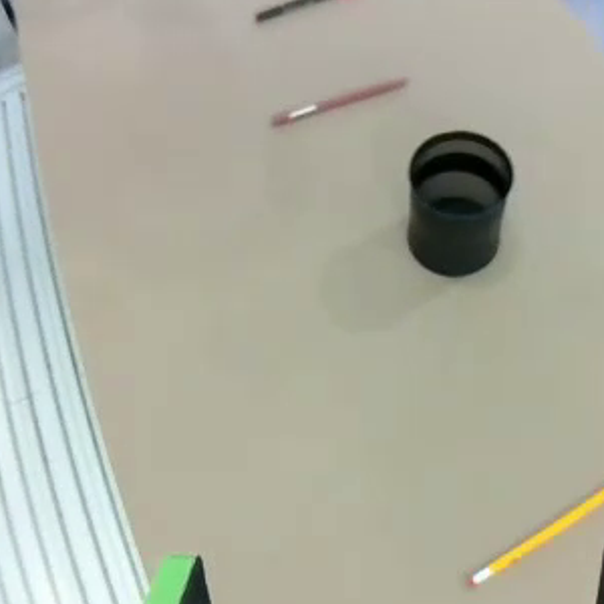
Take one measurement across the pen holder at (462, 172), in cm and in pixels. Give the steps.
Actual size ≈ 12.2 cm
Edges: (458, 277), (462, 132)
Size in pixels = √((462 − 458)² + (277 − 132)²) = 145 px
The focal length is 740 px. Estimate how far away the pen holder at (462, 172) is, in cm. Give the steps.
Distance from the camera = focal length × actual size / size in pixels = 740 × 12.2 / 145 = 62.3 cm
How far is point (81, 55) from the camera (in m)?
0.742
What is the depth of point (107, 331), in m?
0.619
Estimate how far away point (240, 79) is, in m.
0.717
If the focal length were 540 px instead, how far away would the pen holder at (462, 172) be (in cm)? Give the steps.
Distance from the camera = focal length × actual size / size in pixels = 540 × 12.2 / 145 = 45.4 cm
